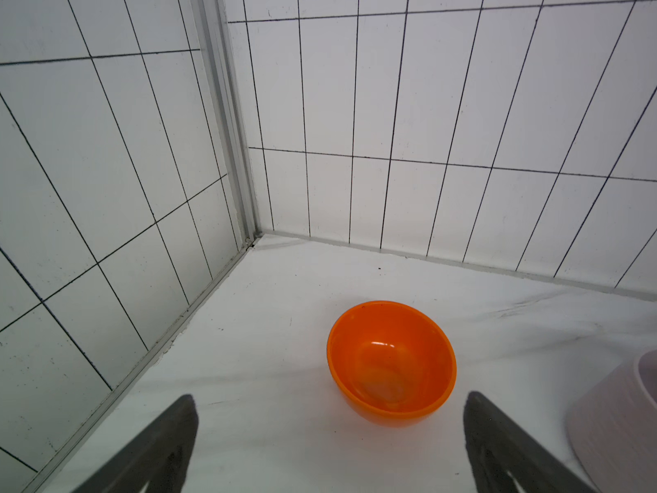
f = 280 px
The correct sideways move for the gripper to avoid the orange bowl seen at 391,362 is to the left.
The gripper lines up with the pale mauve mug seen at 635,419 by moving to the right.
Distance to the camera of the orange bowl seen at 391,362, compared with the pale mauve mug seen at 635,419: farther.
